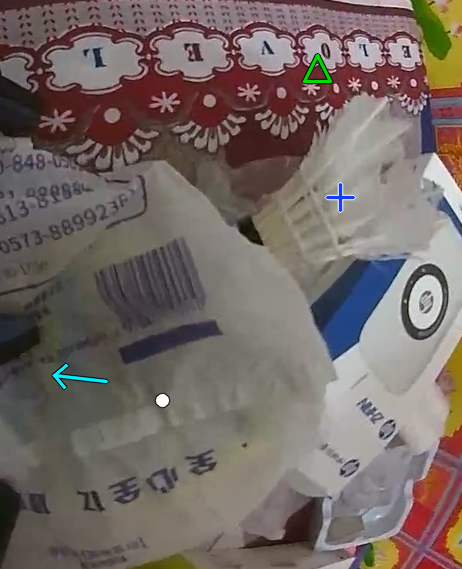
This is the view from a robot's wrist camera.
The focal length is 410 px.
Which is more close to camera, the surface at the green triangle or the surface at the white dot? the surface at the white dot
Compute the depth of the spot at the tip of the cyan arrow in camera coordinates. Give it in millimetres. 108 millimetres
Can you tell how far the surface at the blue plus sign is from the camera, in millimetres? 125 millimetres
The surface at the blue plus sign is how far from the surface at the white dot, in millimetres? 81 millimetres
